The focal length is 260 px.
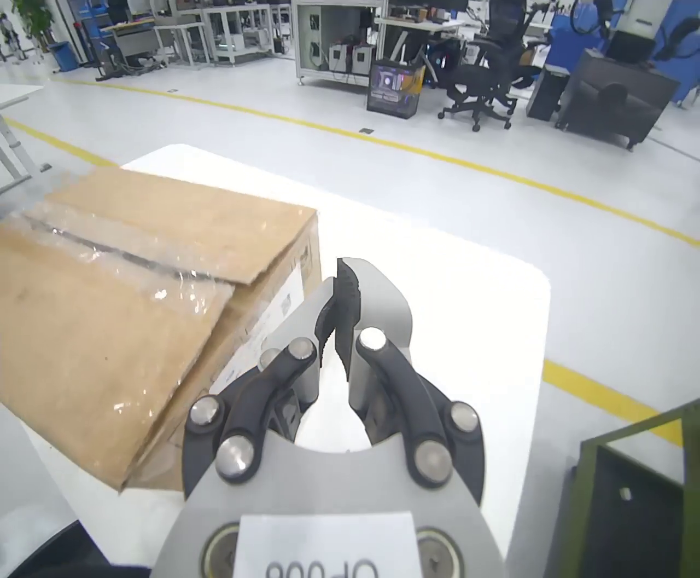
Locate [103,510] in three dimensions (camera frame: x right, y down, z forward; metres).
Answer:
(-0.224, 0.220, 0.232)

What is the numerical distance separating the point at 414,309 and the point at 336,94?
3354 millimetres

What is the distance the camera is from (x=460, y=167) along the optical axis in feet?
6.293

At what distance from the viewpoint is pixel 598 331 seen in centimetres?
105.8

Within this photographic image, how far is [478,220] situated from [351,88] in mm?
2615

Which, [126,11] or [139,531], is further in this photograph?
[126,11]

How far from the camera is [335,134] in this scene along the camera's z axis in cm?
224.4

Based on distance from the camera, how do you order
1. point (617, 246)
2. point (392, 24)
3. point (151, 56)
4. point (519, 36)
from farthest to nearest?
1. point (151, 56)
2. point (392, 24)
3. point (519, 36)
4. point (617, 246)

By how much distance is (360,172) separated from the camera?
1852 mm

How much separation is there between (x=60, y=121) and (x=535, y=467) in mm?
4495

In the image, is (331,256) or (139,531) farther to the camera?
(331,256)

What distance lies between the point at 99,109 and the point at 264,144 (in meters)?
2.201

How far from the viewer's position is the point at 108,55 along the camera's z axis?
3321 mm

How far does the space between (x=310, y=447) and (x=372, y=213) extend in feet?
1.343

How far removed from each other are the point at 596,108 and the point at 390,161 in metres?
2.294

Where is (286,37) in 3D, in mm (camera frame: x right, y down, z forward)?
(-874, -4340, 4394)

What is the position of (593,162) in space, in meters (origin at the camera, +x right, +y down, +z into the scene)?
(2.244, -1.045, 2.073)

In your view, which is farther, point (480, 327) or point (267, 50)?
point (267, 50)

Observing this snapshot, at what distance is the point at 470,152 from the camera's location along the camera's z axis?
208.1cm

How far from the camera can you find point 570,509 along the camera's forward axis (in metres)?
0.623

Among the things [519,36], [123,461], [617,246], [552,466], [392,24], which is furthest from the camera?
[392,24]

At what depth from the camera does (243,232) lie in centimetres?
22.9

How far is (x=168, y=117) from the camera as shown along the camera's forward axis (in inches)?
97.43
